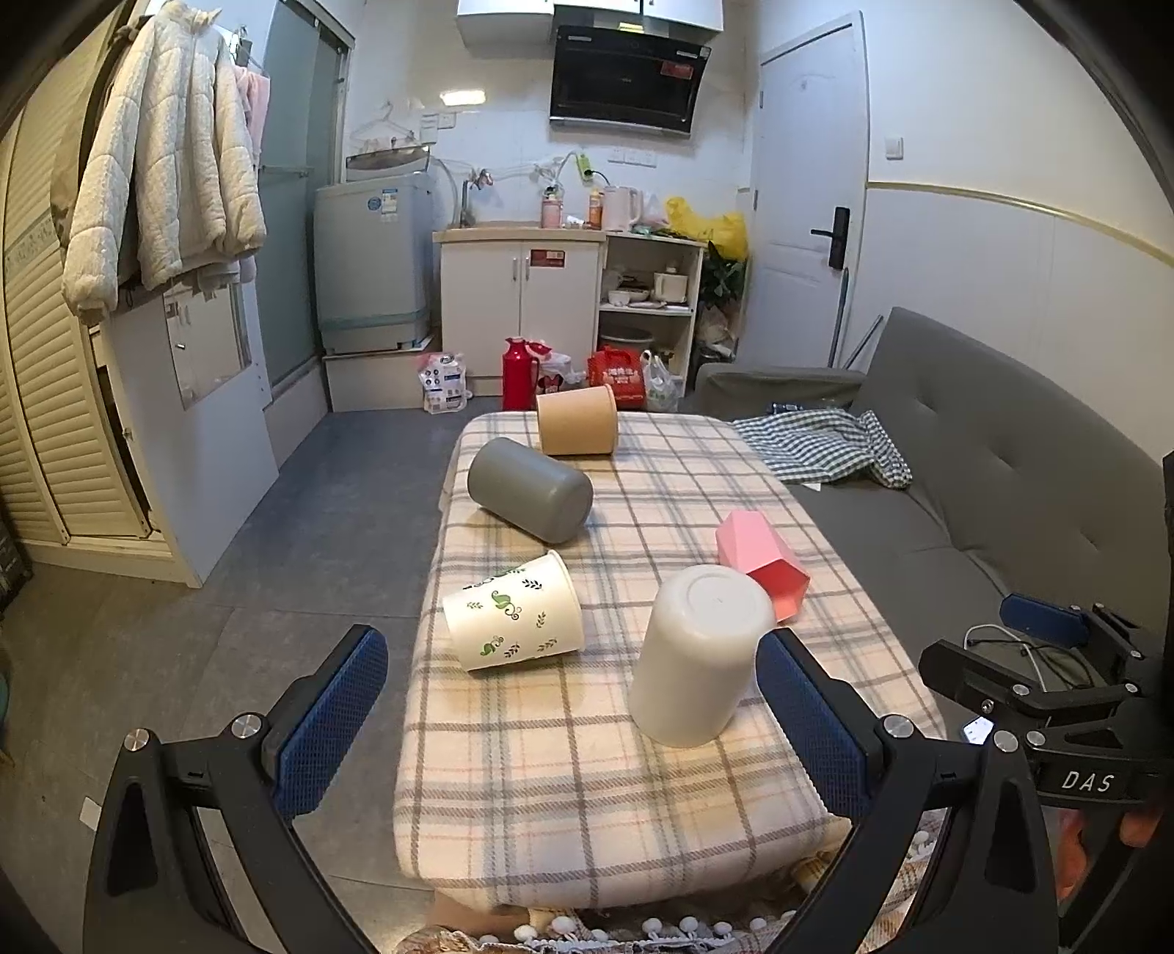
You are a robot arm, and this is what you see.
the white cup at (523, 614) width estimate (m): 0.06
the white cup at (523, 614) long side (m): 0.08
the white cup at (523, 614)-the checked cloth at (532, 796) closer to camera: checked cloth
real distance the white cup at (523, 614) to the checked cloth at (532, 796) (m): 0.11
